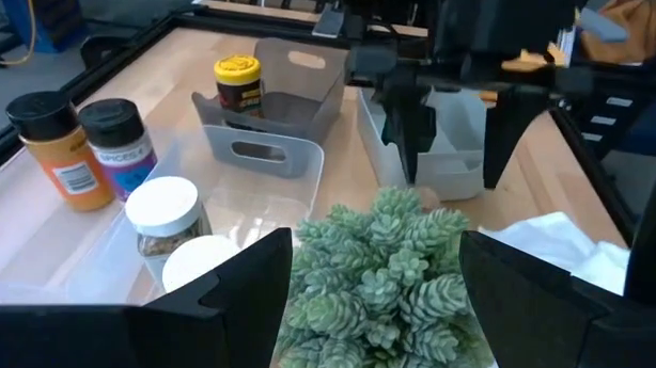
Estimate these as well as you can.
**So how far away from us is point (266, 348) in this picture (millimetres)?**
83 mm

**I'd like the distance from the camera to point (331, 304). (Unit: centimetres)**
16.6 cm

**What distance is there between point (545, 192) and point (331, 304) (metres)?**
0.383 m

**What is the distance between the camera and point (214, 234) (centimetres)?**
35.1 cm

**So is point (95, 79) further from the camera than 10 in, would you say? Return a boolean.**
true

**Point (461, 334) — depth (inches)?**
7.0 in

